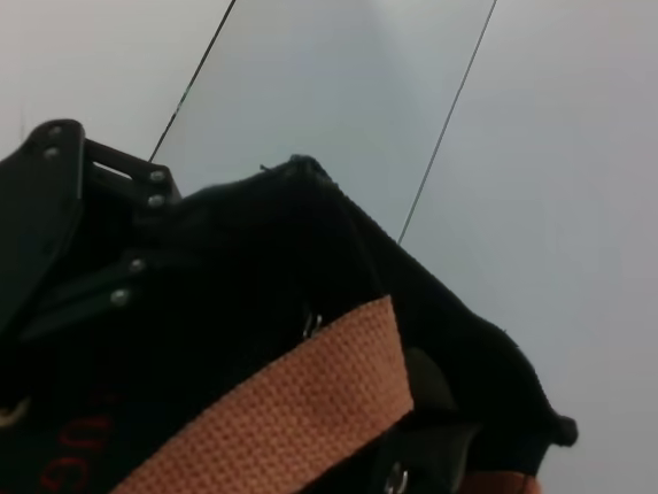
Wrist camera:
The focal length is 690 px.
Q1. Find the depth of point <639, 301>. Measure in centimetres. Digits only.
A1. 54

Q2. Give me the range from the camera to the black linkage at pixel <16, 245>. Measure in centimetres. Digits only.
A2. 17

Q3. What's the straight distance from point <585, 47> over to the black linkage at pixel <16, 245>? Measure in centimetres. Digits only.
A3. 60

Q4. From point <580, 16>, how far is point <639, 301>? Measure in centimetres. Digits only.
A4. 29

